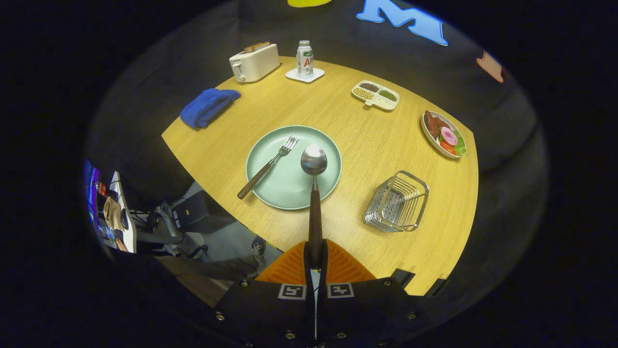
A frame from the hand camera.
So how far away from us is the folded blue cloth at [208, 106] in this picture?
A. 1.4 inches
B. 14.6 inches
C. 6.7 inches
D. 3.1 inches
B
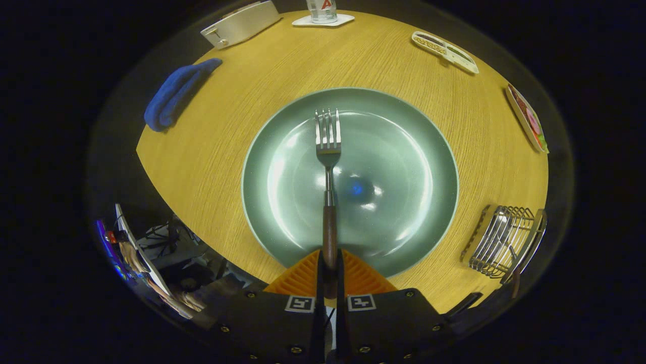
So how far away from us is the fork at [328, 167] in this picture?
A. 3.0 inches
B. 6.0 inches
B
